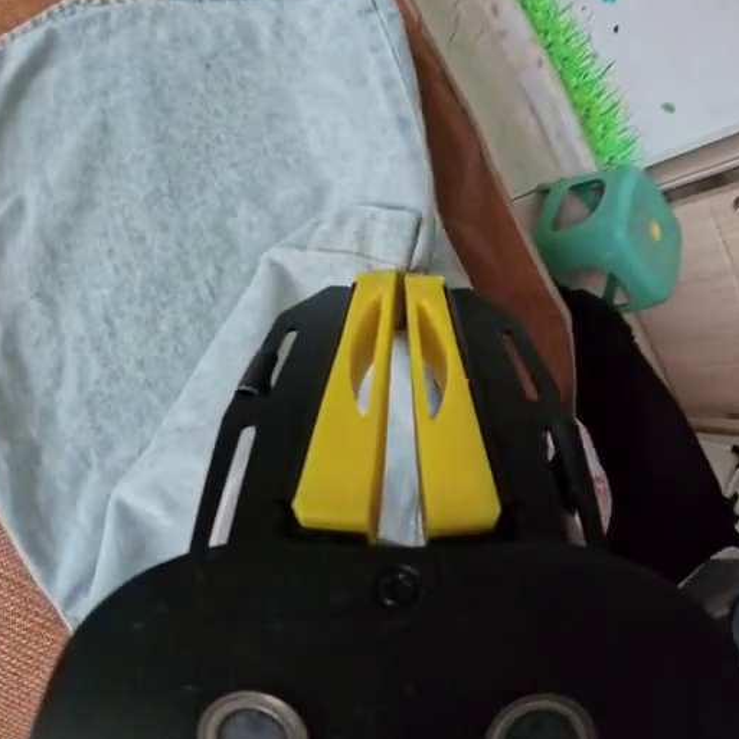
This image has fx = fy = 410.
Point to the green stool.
(602,235)
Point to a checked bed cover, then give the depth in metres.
Not visible
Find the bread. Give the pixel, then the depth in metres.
No bread visible
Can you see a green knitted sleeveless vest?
No
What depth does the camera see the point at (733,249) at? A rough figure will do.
Approx. 1.01m
